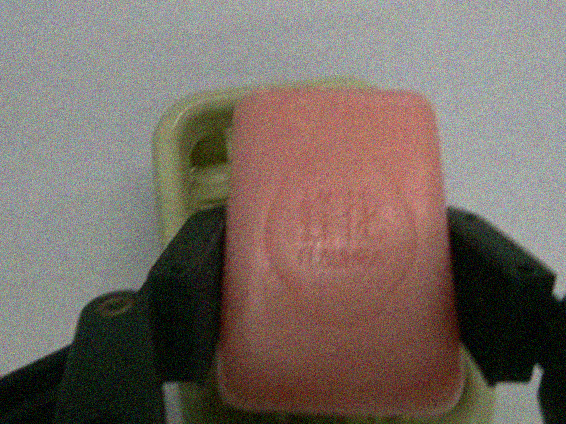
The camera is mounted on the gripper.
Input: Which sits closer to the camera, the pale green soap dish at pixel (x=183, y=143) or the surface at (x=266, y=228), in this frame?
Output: The surface at (x=266, y=228).
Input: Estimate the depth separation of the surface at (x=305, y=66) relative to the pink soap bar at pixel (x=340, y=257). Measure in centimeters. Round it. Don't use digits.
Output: Nine centimetres.
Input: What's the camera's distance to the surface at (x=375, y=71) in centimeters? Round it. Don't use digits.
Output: Eighteen centimetres.
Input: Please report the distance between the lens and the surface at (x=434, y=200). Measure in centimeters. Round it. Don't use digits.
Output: Nine centimetres.
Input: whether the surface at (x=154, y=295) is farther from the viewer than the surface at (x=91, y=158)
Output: No.
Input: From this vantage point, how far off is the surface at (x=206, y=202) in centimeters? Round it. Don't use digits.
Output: Thirteen centimetres.
